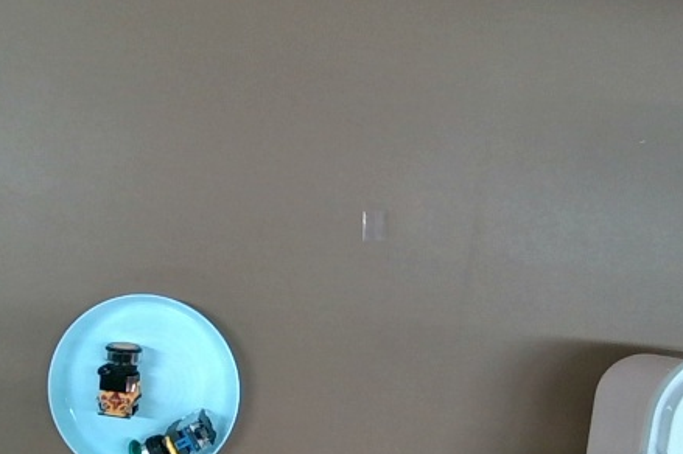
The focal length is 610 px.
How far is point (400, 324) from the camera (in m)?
0.584
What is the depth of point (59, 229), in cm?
58.6
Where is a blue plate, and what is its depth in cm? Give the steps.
Pixel: (187, 367)
Endpoints: (49, 389), (238, 389)
Size in the image = 238 - 49 = 189 px
True size ~ 18.5 cm
Distance = focal length * true size / size in the image = 610 * 18.5 / 189 = 59.7 cm
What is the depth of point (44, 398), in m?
0.600
